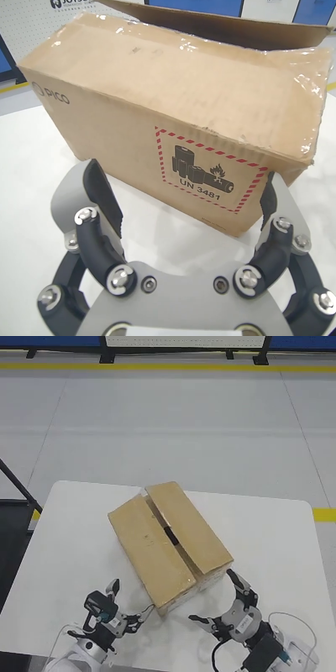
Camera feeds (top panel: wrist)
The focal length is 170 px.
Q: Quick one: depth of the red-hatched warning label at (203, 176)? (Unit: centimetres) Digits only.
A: 16.6
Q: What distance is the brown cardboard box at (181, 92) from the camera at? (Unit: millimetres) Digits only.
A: 138
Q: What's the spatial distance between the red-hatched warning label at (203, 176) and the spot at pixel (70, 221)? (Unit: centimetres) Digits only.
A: 11.5
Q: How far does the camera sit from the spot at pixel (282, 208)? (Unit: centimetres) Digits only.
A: 8.7
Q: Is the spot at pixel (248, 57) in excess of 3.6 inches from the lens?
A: yes
